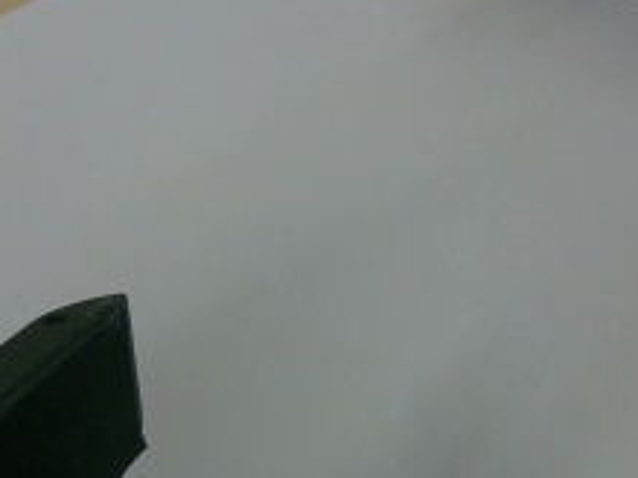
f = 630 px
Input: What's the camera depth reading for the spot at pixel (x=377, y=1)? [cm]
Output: Roughly 33.8 cm.
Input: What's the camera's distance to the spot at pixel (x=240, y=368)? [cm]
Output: I'd say 20.0 cm.
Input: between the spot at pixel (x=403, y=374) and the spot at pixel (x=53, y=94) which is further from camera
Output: It would be the spot at pixel (x=53, y=94).
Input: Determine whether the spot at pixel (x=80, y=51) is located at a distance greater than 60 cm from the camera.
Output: No.
